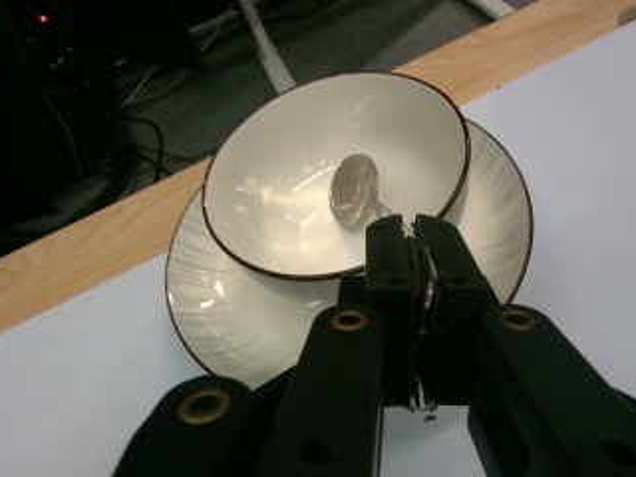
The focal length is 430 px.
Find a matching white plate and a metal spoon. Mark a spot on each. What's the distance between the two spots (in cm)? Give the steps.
Matching white plate: pixel (235, 318), depth ~ 21.3 cm
Metal spoon: pixel (354, 185), depth ~ 21.7 cm
Difference in the image plane ~ 8.9 cm
Depth difference = 21.7 - 21.3 = 0.4 cm
Distance = sqrt(difference in the image plane**2 + depth difference**2) = sqrt(8.9**2 + 0.4**2) = 8.9 cm
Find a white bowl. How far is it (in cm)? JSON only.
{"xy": [275, 199], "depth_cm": 21.5}
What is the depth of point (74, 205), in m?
1.228
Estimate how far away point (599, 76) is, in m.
0.276
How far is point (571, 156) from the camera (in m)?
0.245
